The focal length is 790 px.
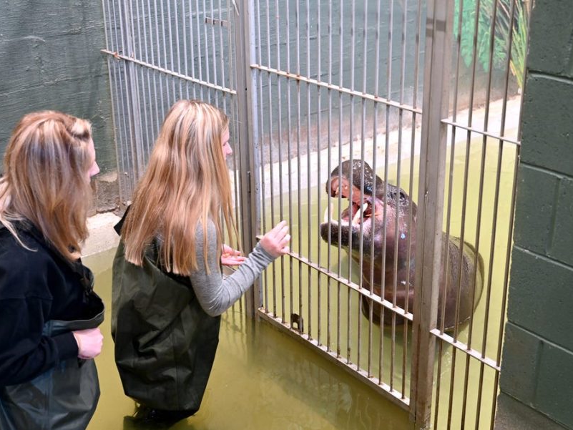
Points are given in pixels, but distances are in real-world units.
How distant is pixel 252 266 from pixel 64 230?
0.95m

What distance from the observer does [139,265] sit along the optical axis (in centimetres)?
296

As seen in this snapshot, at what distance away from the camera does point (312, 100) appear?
5.61 metres

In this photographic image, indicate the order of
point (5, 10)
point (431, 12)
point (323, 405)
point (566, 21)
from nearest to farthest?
point (566, 21) → point (431, 12) → point (323, 405) → point (5, 10)

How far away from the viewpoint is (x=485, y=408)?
11.6 feet

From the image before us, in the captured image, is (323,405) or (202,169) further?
(323,405)

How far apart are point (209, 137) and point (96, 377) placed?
94 cm

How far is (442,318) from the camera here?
120 inches

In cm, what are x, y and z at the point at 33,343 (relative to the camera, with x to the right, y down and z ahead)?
(-73, 37, 227)

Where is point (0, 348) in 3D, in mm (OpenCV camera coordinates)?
(-799, 374, 2206)

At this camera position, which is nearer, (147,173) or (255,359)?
(147,173)

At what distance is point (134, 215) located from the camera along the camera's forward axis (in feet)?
9.61

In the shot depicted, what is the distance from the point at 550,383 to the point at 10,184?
1664mm

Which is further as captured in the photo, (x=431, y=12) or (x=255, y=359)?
(x=255, y=359)

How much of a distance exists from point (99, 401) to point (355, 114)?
8.34 ft

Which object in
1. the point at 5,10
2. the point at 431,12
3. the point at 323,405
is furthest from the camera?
the point at 5,10

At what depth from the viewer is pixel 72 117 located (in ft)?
7.92

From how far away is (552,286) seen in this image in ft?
7.13

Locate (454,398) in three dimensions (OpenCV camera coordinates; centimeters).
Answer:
(77, 84, 360)

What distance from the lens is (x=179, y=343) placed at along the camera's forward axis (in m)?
3.14

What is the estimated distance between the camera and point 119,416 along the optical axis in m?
3.55

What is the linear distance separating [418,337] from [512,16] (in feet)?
4.62

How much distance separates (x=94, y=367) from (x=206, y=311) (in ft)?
1.63
